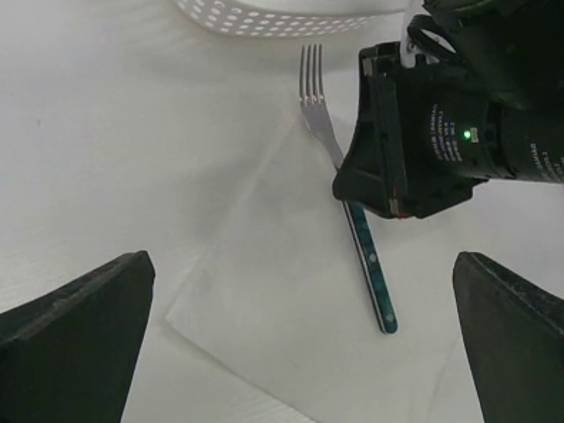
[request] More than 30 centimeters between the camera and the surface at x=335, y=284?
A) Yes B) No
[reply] A
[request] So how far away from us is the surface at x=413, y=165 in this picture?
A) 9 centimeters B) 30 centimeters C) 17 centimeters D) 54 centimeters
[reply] B
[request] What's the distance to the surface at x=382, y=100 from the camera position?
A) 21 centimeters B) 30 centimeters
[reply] B
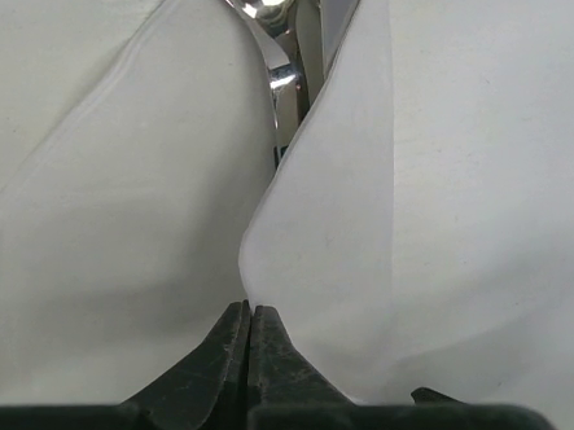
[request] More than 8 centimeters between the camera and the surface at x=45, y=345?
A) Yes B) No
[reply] A
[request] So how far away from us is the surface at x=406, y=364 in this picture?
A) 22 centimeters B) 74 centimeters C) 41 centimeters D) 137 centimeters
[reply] A
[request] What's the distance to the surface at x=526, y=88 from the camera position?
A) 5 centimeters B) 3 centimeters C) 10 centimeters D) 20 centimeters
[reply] D
